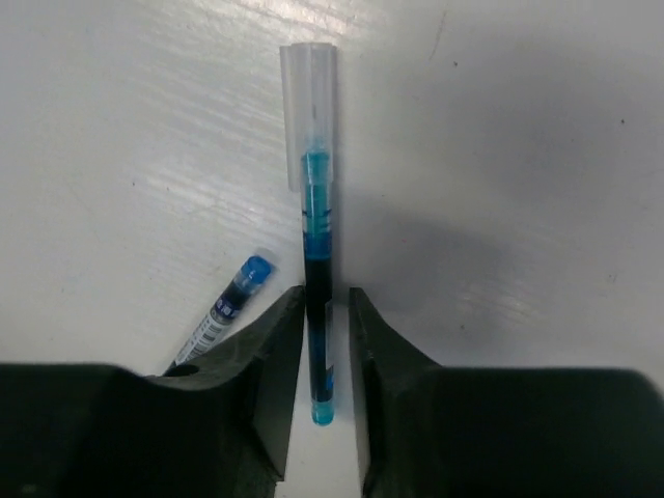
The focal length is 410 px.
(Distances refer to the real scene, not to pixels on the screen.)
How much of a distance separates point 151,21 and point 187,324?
0.11 meters

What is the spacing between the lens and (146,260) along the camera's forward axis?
15.2 centimetres

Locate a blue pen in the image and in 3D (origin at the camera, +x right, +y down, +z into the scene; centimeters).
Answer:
(319, 206), at (-0.7, -1.2, 12.8)

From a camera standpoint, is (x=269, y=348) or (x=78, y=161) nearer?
(x=269, y=348)

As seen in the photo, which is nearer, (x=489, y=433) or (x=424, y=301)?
(x=489, y=433)

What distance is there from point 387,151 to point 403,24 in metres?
0.04

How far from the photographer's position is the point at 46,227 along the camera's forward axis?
0.497ft

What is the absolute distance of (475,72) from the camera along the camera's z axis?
11.5cm

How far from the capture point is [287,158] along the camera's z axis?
131 mm

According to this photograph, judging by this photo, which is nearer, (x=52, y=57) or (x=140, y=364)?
(x=52, y=57)

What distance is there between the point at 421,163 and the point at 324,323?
0.06m

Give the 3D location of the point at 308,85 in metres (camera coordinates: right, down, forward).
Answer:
(-0.010, -0.048, 0.121)

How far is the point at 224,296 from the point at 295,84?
0.08 metres

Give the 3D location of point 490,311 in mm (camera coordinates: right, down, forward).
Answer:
(53, 23, 144)

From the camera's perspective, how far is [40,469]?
0.106 feet

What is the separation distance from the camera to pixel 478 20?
110 mm

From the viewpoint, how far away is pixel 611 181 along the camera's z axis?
0.12m

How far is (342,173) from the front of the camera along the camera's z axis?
0.13 metres
